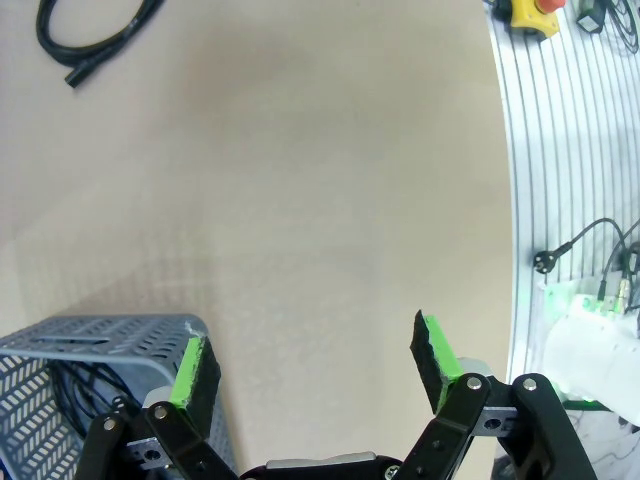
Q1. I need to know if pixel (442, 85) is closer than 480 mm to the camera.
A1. yes

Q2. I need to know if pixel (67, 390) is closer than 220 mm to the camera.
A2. no

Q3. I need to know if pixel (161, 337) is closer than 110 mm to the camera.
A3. no

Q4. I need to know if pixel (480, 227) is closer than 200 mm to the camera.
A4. no

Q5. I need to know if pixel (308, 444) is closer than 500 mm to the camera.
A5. yes

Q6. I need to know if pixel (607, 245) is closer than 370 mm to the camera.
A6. no

